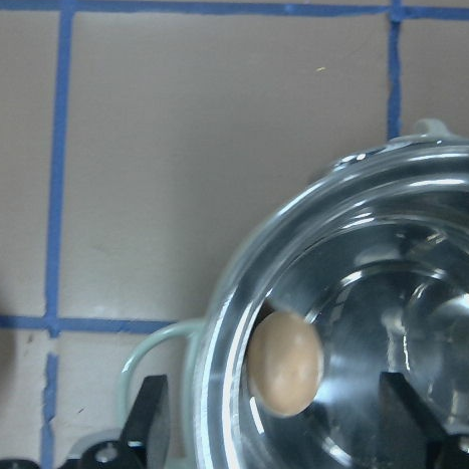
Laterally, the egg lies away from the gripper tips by 15mm right.
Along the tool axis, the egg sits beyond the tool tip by 97mm.
